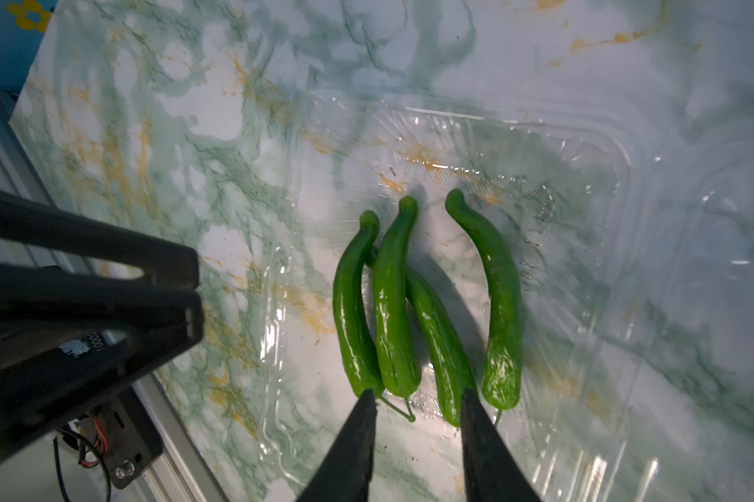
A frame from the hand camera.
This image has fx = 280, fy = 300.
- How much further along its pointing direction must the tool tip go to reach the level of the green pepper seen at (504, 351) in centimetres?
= 3.8
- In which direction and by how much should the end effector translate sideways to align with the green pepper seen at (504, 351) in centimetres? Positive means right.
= 4.6
